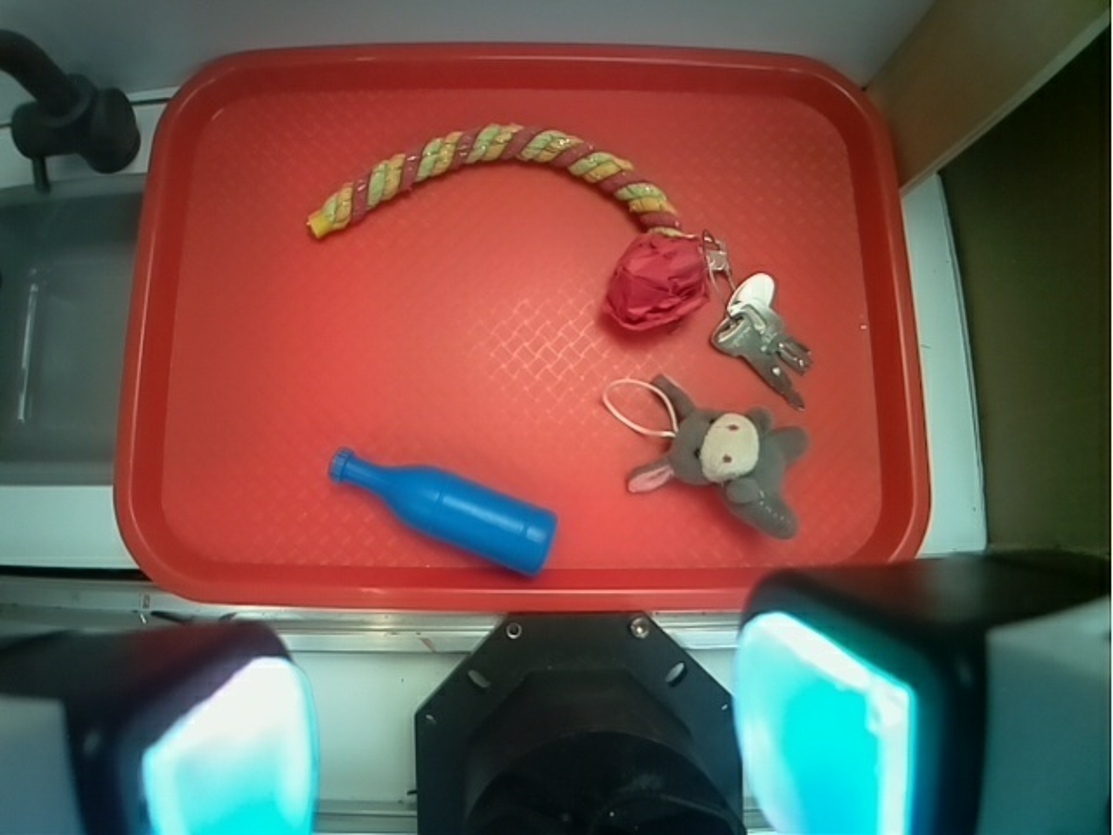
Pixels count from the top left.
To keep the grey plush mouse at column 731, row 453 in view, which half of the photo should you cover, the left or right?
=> left
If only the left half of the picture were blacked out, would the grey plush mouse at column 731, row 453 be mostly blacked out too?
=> no
